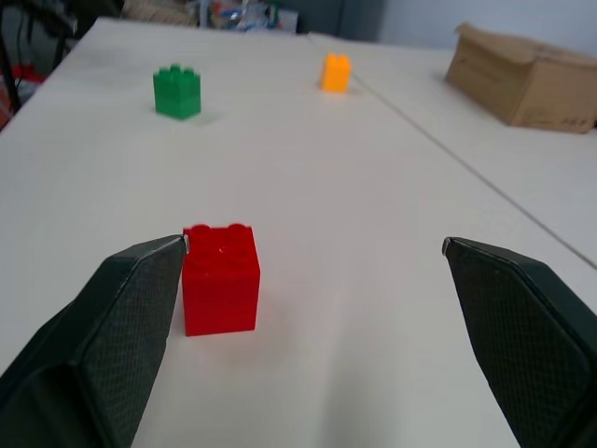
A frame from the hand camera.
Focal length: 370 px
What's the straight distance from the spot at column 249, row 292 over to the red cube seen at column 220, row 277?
1.5 centimetres.
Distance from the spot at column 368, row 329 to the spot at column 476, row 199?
17.8 centimetres.
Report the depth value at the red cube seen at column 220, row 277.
14.2 centimetres.
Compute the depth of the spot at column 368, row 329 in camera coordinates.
17.0 centimetres.
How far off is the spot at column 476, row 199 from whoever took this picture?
29.3 centimetres.
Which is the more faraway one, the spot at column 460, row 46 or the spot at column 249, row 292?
The spot at column 460, row 46.
